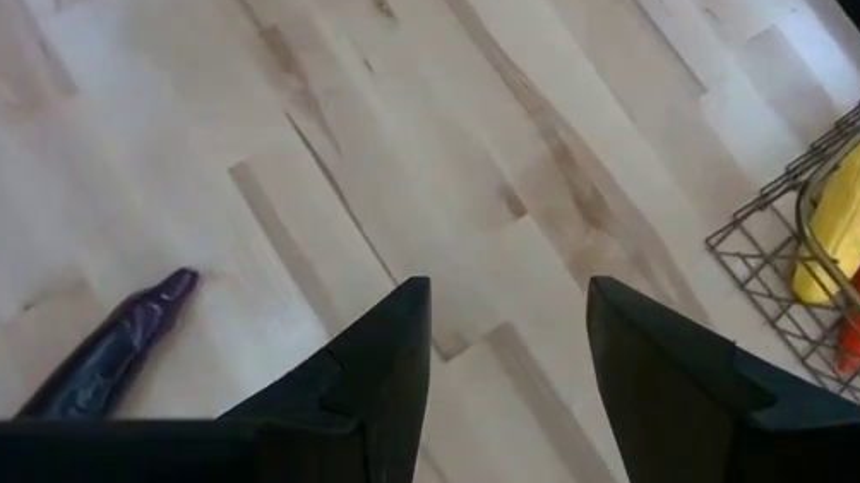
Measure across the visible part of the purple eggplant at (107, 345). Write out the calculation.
Actual span ≈ 2.9 cm
Edge pixels: (92, 332), (137, 371)
Span in pixels = √((137 − 92)² + (371 − 332)²) = 60 px
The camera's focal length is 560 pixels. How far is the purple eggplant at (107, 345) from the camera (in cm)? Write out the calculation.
Depth = focal length × actual span / span in pixels = 560 × 2.9 / 60 = 27.1 cm
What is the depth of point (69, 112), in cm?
30.3
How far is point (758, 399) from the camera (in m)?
0.061
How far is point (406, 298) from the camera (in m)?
0.095
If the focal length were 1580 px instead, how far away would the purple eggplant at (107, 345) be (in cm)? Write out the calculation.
Depth = focal length × actual span / span in pixels = 1580 × 2.9 / 60 = 76.4 cm
